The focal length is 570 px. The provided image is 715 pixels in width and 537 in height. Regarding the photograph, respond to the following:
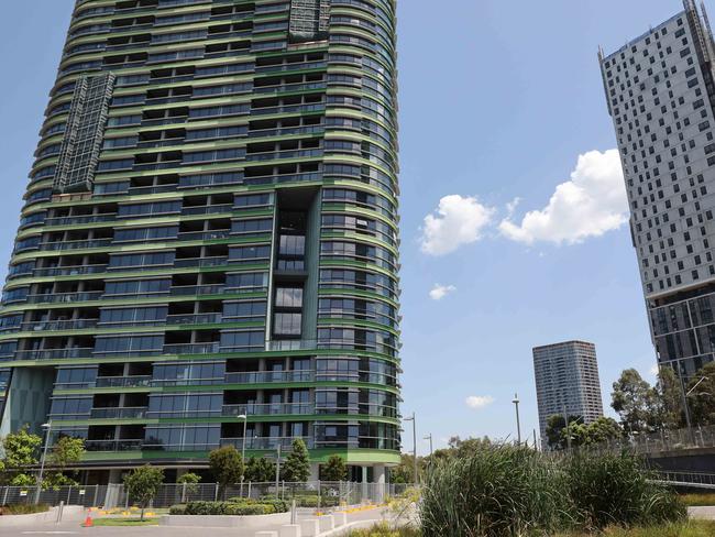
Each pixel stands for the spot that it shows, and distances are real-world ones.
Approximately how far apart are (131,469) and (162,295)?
20132 mm

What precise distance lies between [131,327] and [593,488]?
6249 centimetres

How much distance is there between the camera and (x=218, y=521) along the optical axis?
31.9 meters

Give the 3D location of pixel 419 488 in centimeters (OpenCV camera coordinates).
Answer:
(153, 541, 1405)

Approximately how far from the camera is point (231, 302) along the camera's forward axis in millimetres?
67688

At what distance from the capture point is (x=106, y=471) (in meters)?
65.3

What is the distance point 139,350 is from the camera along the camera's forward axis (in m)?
67.6

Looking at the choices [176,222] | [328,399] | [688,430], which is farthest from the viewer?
[176,222]

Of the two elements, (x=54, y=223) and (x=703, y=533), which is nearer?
(x=703, y=533)

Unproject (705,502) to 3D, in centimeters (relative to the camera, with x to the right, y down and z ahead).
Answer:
(2035, 1366, 3331)

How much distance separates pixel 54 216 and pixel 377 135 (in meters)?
45.5

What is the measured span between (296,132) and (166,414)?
126 ft

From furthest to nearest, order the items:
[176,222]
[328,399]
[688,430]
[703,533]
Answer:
[176,222], [328,399], [688,430], [703,533]

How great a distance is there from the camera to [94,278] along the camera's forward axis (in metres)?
72.6

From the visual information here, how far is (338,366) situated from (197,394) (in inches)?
642

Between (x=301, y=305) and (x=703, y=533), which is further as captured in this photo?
(x=301, y=305)

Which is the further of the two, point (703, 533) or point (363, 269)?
point (363, 269)

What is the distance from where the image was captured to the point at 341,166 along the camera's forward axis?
7231 centimetres

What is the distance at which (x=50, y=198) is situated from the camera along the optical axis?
7844cm

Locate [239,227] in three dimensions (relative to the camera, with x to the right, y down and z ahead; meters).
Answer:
(-14.81, -5.17, 71.38)

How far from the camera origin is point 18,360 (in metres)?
69.6

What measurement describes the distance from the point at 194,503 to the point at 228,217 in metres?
43.3

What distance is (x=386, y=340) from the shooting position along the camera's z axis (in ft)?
226
